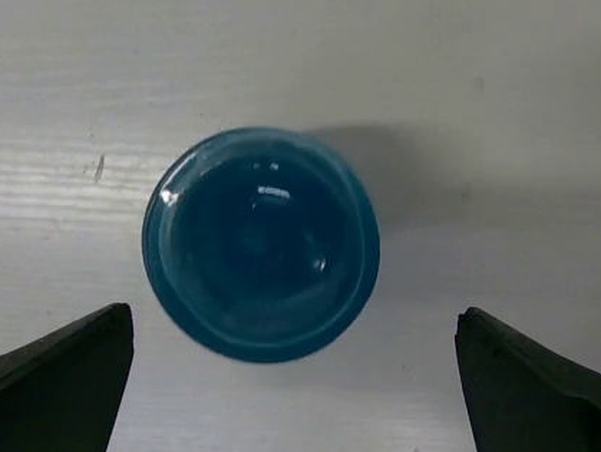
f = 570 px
Input: At what distance from the camera does pixel [476, 395] appear?
Output: 5.1in
Input: Which is closer: pixel [194, 398], the round blue tin at [263, 244]?
Output: The round blue tin at [263, 244]
Input: Which lies at a shorter distance from the camera: pixel [461, 16] or pixel [52, 408]?
Output: Pixel [52, 408]
Input: Let me check the distance from the round blue tin at [263, 244] to pixel [461, 16].
Output: 4.6in
Input: So how far away from us is pixel [190, 93] in this picture?
Output: 8.5in
